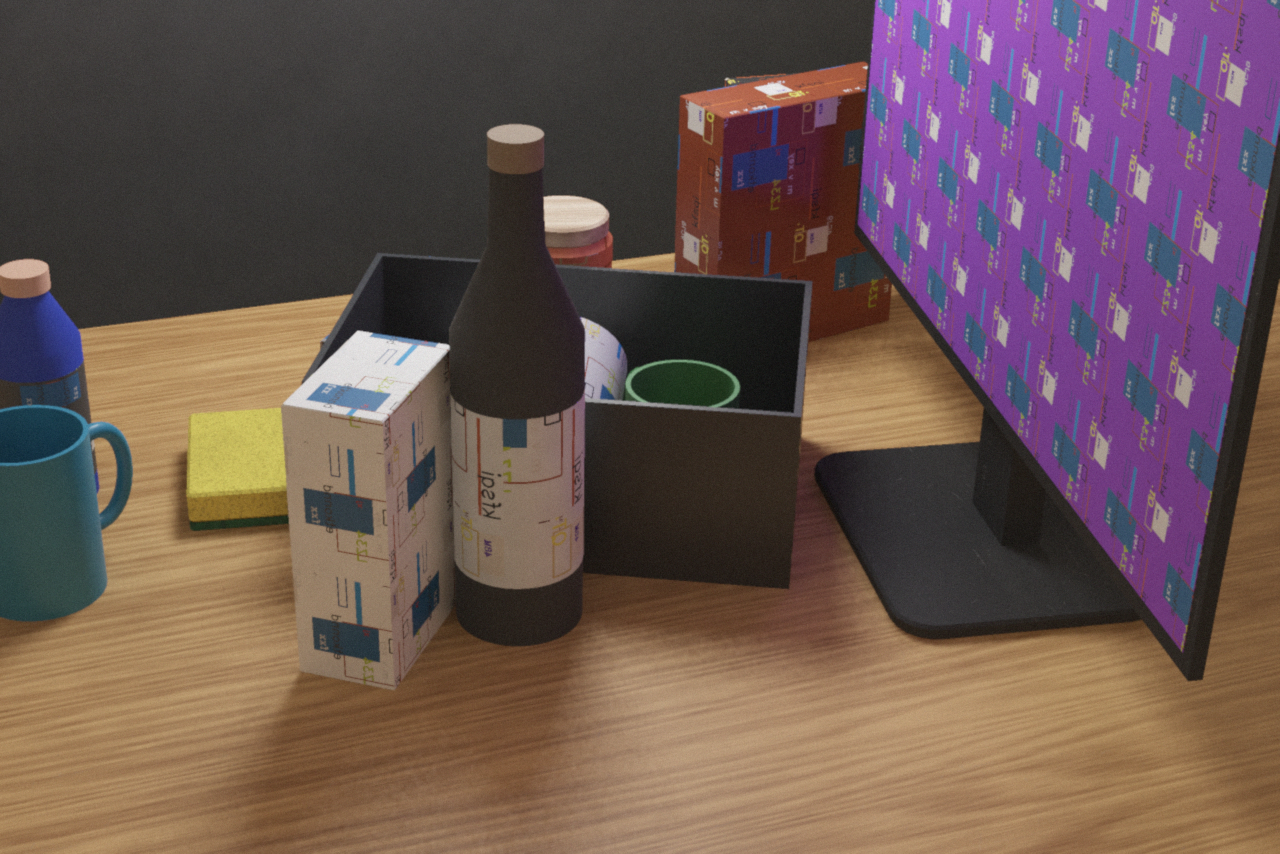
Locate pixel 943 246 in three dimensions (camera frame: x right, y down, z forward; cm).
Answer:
(19.8, -11.8, 127.1)

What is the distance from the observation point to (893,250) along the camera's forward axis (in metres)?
1.376

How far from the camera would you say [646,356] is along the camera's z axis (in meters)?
1.356

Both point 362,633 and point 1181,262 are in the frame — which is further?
point 362,633

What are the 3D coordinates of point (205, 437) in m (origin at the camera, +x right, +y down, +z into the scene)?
(-0.290, 0.007, 1.300)

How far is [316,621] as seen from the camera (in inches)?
42.97

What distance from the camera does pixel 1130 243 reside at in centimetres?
99.2

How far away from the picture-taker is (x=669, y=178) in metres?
1.969

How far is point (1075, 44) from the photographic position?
3.419 feet

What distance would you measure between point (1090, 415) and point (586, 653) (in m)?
0.318

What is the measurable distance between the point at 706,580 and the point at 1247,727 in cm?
32.8

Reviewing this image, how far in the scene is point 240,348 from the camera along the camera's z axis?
58.37 inches

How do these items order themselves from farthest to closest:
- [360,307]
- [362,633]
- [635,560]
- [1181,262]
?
[360,307] → [635,560] → [362,633] → [1181,262]

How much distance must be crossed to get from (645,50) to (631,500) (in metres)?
0.822

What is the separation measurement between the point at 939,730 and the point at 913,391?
417 millimetres

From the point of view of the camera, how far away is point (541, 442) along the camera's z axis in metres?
1.079

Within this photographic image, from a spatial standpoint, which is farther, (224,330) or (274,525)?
(224,330)
